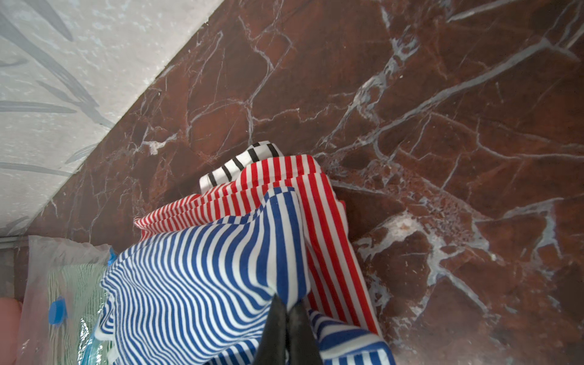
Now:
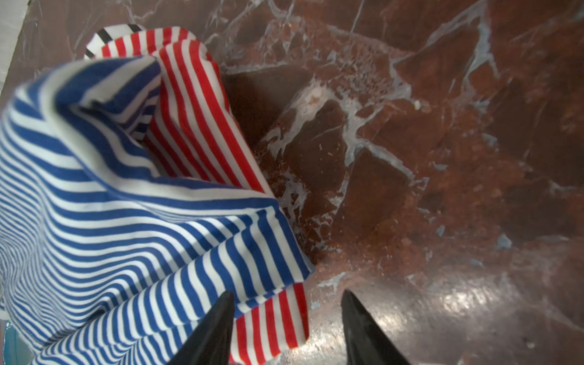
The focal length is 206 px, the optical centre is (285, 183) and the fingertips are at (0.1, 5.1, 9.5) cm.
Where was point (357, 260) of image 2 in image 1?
[431, 364]
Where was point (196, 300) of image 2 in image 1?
out of view
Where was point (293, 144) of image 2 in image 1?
[382, 255]
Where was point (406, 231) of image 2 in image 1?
[478, 353]
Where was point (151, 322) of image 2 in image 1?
out of view
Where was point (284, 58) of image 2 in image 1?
[382, 189]
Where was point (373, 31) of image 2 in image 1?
[460, 194]
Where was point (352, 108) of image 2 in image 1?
[438, 243]
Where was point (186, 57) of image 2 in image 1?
[320, 192]
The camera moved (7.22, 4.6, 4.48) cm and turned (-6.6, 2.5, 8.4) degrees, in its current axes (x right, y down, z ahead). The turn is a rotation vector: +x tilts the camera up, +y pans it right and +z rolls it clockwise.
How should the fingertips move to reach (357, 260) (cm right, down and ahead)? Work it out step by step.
In image 1: (431, 364)
Lens distortion: small
With the camera's turn undone = (431, 364) rotated by (6.6, -2.5, -8.4) degrees = (427, 302)
Parallax in x = 427 - 357 = 70 px
Pixels from centre = 427 - 285 = 142 px
Depth = (focal length * move right - pixels from centre * move ahead) / parallax = (206 * 7.22 - 142 * 4.48) / 70 = (1487.32 - 636.16) / 70 = 851.16 / 70 = 12.2 cm
Right of the camera ~ 4.3 cm
Down from the camera ~ 4.3 cm
Offset = (right, down, depth) - fingertips = (4.3, 4.3, 12.2) - (0.1, 5.1, 9.5) = (4.2, -0.8, 2.7) cm
Would the fingertips close on that exact spot? no
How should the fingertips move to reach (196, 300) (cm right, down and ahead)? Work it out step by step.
In image 1: out of view, so can't triangulate
Depth by eye ~ 10.4 cm
Right of the camera ~ -4.5 cm
Down from the camera ~ 5.5 cm
Offset = (right, down, depth) - fingertips = (-4.5, 5.5, 10.4) - (0.1, 5.1, 9.5) = (-4.6, 0.4, 0.9) cm
Would the fingertips close on that exact spot? maybe
